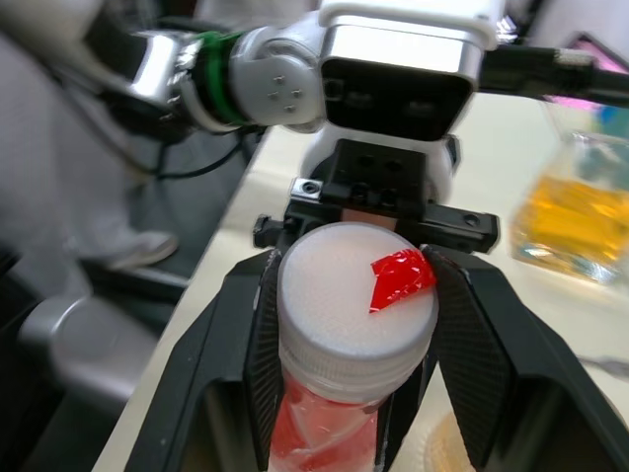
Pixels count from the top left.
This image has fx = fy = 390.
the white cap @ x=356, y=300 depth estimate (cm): 8.7
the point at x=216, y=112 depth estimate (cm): 25.2
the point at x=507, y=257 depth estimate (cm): 37.4
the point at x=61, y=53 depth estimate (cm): 23.3
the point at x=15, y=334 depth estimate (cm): 38.9
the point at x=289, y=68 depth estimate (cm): 20.7
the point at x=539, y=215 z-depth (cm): 35.5
